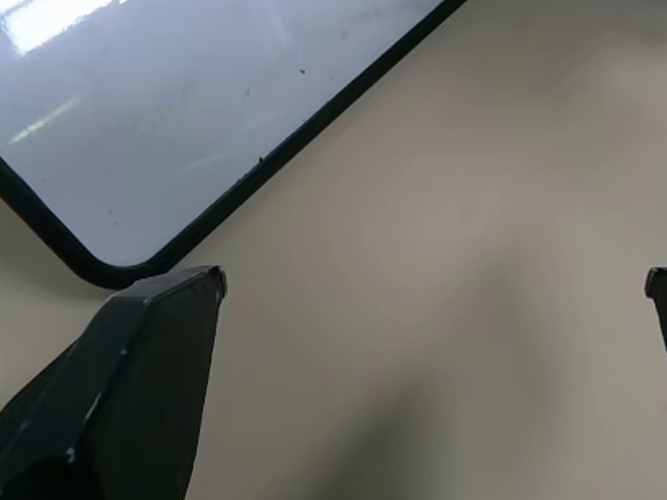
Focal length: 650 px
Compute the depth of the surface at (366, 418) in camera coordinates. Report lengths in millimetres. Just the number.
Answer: 132
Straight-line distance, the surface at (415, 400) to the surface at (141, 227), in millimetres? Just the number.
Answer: 67
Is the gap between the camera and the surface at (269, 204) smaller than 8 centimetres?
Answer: No
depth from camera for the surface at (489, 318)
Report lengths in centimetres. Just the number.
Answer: 14.7
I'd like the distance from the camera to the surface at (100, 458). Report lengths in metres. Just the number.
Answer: 0.063
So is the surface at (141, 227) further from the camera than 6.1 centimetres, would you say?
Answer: Yes
